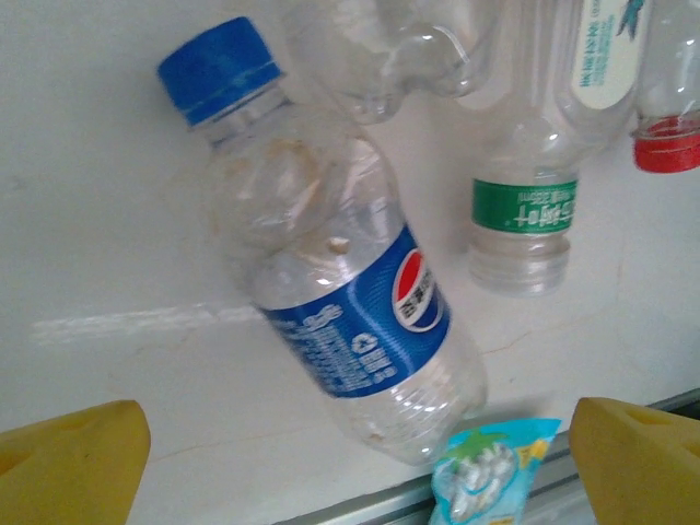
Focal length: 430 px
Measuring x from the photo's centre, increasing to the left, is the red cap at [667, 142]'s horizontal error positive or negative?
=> Negative.
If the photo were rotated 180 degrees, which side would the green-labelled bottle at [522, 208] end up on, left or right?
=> Left.
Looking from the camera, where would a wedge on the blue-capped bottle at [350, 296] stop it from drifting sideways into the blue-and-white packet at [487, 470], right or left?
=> Right.
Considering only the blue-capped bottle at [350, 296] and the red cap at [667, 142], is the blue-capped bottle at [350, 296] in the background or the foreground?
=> The foreground.
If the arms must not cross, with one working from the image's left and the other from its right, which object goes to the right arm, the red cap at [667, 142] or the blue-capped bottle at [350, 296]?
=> The red cap.
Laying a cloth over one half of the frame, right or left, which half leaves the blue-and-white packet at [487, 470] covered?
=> Right.
